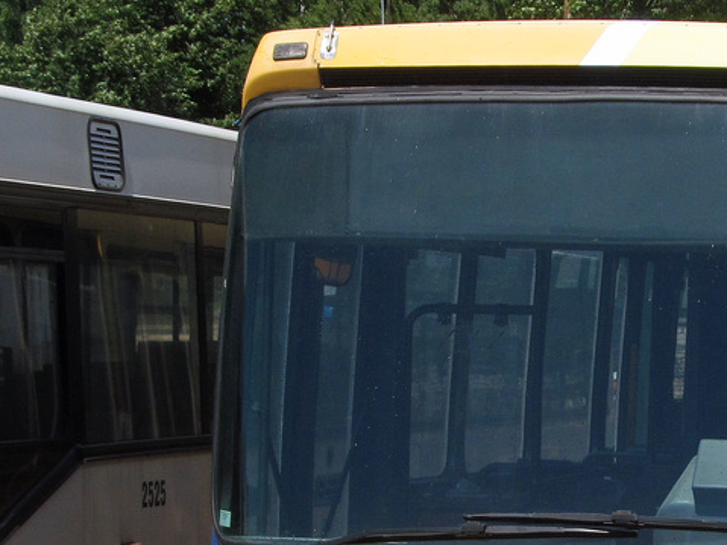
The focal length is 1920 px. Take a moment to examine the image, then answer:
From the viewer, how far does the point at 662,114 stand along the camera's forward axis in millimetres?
5771

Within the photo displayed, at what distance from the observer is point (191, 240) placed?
353 inches

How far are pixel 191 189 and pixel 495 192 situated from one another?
11.0 feet

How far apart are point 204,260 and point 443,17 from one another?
184 ft

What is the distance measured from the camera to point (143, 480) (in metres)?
8.27

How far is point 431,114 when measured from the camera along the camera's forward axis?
19.7 ft

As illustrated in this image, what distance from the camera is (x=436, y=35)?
612cm

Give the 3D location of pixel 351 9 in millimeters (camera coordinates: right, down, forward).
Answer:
(-374, -9019, 67007)

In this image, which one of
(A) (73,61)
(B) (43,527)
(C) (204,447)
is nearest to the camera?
(B) (43,527)

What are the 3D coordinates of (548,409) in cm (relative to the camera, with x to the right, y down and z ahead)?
(55, 41, 572)

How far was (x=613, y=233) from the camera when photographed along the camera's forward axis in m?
5.72

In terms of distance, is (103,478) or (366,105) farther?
(103,478)

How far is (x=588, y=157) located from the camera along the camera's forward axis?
5.79 metres

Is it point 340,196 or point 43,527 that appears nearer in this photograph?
point 340,196

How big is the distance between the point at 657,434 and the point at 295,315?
121 centimetres

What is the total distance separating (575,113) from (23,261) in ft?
8.57

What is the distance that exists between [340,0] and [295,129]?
61.9 metres

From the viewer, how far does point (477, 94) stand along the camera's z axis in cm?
597

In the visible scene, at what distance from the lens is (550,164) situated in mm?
5826

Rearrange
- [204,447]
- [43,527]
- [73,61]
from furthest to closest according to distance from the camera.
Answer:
[73,61]
[204,447]
[43,527]

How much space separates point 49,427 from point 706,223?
120 inches

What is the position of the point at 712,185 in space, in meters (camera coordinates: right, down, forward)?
(1.04, -0.26, 5.67)
